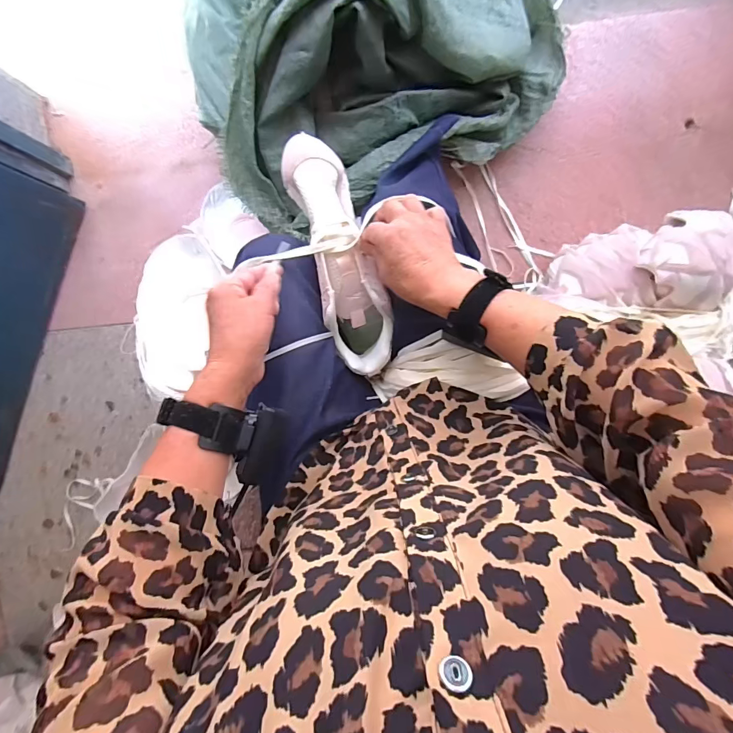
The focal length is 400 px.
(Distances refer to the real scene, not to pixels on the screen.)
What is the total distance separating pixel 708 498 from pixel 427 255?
25.9 centimetres

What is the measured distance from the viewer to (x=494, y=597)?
174 millimetres

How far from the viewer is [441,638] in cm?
16.4

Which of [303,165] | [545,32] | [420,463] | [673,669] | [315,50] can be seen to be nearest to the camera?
[673,669]

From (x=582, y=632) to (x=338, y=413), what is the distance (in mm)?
296

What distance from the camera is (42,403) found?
912 millimetres

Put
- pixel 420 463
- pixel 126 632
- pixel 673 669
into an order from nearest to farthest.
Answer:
pixel 673 669, pixel 126 632, pixel 420 463

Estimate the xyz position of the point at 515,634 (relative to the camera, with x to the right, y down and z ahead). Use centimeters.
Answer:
(5.9, 10.7, 16.0)

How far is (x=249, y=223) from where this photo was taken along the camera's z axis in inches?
31.39

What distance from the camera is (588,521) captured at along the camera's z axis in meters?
0.202

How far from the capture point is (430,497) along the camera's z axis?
26.2 centimetres

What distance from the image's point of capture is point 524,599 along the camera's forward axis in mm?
169

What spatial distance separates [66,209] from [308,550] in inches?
37.09

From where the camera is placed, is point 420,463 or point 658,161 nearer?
point 420,463

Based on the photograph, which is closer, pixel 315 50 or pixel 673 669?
pixel 673 669

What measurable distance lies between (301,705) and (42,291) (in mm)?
997

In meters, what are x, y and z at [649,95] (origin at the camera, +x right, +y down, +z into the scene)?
(0.582, -0.558, 0.824)

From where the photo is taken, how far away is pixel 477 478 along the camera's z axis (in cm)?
28.4

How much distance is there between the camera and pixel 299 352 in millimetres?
435

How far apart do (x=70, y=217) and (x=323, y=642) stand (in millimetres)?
1003

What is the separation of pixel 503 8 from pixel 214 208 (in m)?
0.645

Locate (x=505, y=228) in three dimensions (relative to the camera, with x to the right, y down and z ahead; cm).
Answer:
(29.4, -29.2, 84.4)

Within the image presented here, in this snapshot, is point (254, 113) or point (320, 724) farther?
point (254, 113)
